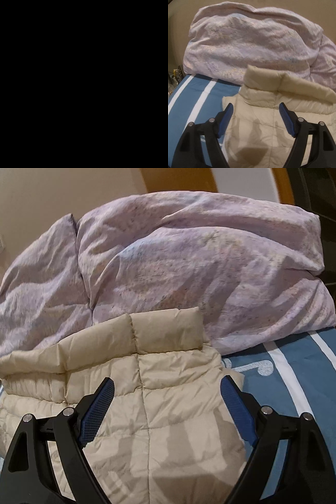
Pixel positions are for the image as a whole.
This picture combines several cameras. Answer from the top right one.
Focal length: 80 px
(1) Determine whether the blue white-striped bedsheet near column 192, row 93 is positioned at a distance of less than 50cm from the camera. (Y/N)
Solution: Y
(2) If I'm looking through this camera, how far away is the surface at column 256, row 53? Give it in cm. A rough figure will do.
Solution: Around 26cm.
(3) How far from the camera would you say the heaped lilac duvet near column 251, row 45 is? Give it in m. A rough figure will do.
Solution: 0.25m or so.
